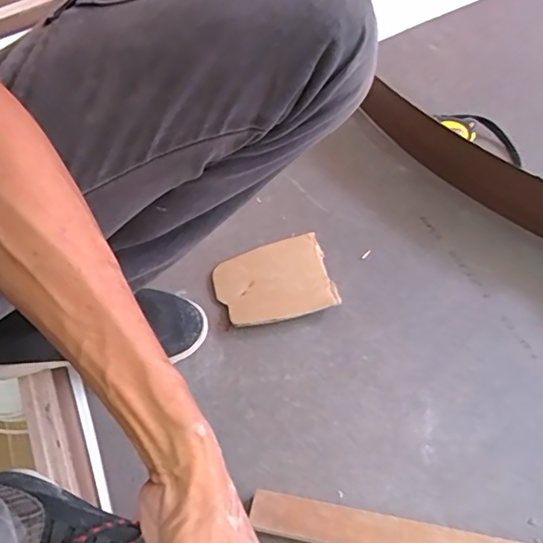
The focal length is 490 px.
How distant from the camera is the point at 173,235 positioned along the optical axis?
1.397 feet

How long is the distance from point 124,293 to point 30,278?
0.052m

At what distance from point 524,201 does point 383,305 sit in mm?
219

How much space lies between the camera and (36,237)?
0.903 feet

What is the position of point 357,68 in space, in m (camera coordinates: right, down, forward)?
(0.054, -0.127, 0.313)

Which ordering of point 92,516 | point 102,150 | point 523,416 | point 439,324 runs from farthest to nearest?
point 439,324 > point 523,416 > point 92,516 > point 102,150

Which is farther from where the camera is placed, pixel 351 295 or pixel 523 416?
pixel 351 295

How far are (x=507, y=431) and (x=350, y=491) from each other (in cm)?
17.1

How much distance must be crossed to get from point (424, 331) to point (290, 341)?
0.153m

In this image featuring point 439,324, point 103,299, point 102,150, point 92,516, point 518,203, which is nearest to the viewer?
point 103,299

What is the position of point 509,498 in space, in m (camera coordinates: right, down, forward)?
(0.222, 0.213, 0.454)

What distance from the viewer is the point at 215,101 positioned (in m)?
0.303

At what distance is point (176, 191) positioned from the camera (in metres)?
0.371

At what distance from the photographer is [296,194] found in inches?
27.21

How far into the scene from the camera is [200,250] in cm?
64.1

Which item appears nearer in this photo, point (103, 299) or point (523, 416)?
point (103, 299)

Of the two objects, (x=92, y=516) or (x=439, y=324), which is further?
(x=439, y=324)

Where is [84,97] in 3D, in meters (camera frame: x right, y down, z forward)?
(-0.119, -0.110, 0.319)

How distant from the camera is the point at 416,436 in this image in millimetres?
493

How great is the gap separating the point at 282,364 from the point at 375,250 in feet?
0.623

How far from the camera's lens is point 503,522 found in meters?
0.443

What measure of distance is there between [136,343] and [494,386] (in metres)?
0.398

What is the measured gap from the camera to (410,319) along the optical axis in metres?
0.572
